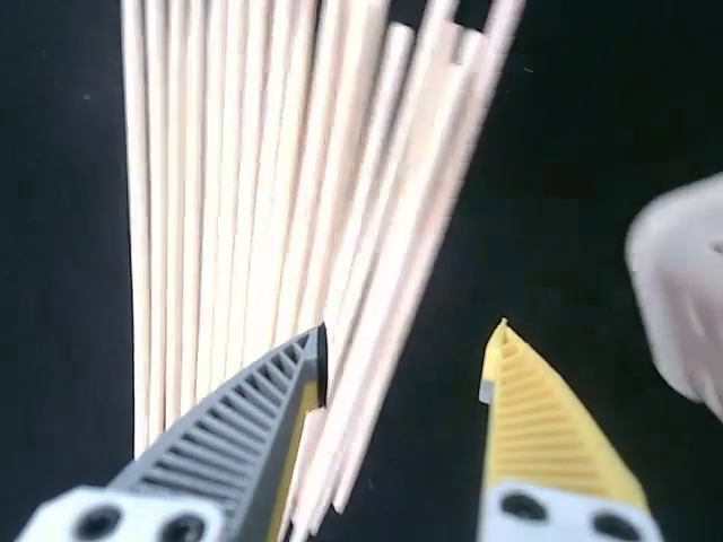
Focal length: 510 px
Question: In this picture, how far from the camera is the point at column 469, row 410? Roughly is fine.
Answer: Approx. 19cm.

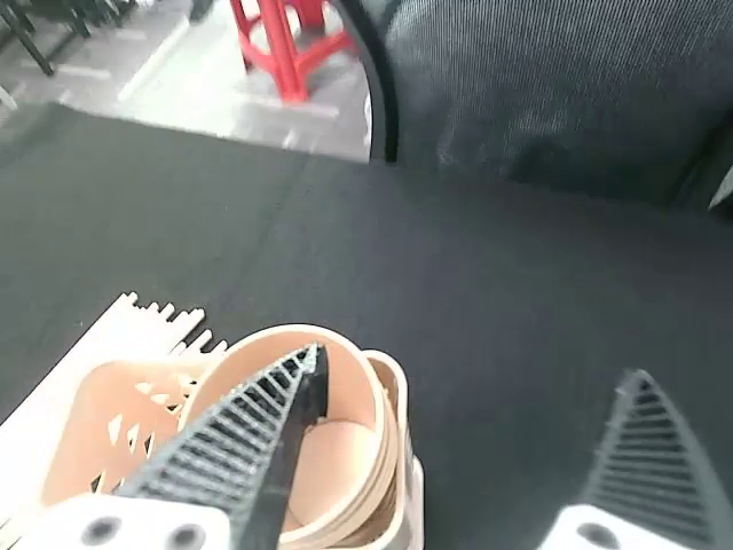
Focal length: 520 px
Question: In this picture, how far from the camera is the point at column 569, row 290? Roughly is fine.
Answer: Approx. 38cm.

